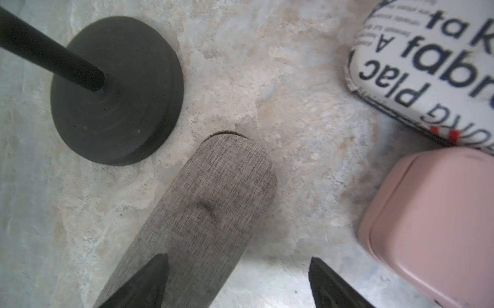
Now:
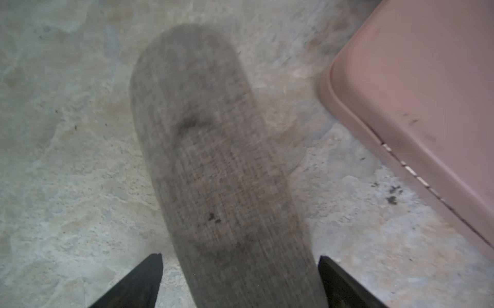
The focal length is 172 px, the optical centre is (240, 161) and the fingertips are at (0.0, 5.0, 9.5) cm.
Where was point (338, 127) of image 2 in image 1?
[385, 267]
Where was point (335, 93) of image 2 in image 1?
[373, 251]
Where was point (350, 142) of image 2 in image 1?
[400, 281]
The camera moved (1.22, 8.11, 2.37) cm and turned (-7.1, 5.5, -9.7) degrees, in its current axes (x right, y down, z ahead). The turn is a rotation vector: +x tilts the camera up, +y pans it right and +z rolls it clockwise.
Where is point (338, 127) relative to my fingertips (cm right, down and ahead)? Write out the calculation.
Same point in image 1: (385, 267)
Lens distortion: small
Corrected for the turn = (385, 267) rotated by (7.1, -5.5, 9.7) degrees = (335, 252)
Parallax in y = 252 - 127 = 125 px
Pixels from centre = 252 - 161 = 91 px
Depth = (focal length * move down - pixels from centre * move ahead) / parallax = (172 * 8.11 - 91 * 2.37) / 125 = (1394.92 - 215.67) / 125 = 1179.25 / 125 = 9.4 cm
Right of the camera ~ 5.4 cm
Down from the camera ~ -1.7 cm
From the fingertips = (right, down, depth) - fingertips = (5.4, -1.7, 9.4) - (0.0, 5.0, 9.5) = (5.4, -6.7, -0.1) cm
Is that point where the fingertips would close? no
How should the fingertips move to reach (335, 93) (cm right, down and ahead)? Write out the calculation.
Same point in image 1: (373, 251)
Lens distortion: small
Corrected for the turn = (373, 251) rotated by (7.1, -5.5, 9.7) degrees = (329, 238)
Parallax in y = 238 - 93 = 145 px
Pixels from centre = 238 - 161 = 77 px
Depth = (focal length * move down - pixels from centre * move ahead) / parallax = (172 * 8.11 - 77 * 2.37) / 145 = (1394.92 - 182.49) / 145 = 1212.43 / 145 = 8.4 cm
Right of the camera ~ 4.7 cm
Down from the camera ~ -3.1 cm
From the fingertips = (right, down, depth) - fingertips = (4.7, -3.1, 8.4) - (0.0, 5.0, 9.5) = (4.7, -8.1, -1.1) cm
Is that point where the fingertips would close? no
